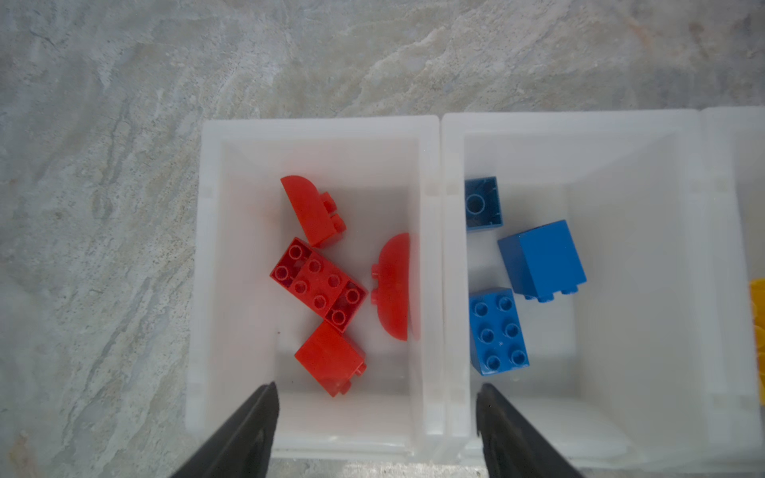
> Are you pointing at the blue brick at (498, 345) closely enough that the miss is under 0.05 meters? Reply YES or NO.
NO
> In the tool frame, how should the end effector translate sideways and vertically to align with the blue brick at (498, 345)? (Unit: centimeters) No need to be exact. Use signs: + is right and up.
[8, -5]
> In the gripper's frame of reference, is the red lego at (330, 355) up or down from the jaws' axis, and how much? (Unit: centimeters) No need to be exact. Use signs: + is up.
-6
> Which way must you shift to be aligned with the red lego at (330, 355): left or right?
left
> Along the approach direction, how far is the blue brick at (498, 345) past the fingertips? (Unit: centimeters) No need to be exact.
7
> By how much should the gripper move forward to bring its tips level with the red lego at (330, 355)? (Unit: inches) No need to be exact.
3
